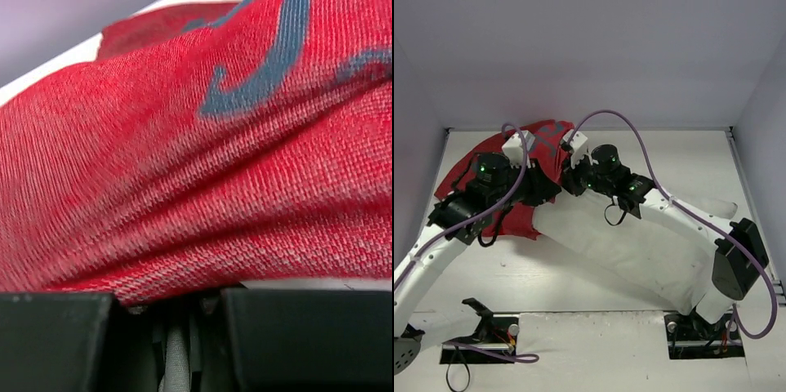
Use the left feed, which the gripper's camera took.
Calculate the distance from pixel column 4, row 63 to pixel column 322, row 318. Report lengths in inches.
Answer:
25.5
Find the depth of pixel column 322, row 318. Report lengths in inches.
Answer:
1.2
How far is pixel column 4, row 63 from me, looking through this camera? Report lengths in inches.
Answer:
20.8
is the camera less than 9 in away from pixel column 31, row 62
Write 1 for yes and 0 for no.
Answer:
0
Give an estimate of the distance between pixel column 373, row 375 and pixel column 31, row 62. Report lengths in inches.
Answer:
26.0
Which has the larger distance to the camera, pixel column 373, row 346 or pixel column 192, row 269?
Answer:
pixel column 192, row 269
Estimate the distance between the camera and pixel column 378, row 368. Report lengths in inches.
Answer:
1.1
Estimate depth: pixel column 373, row 375. Report lengths in inches.
Answer:
1.1
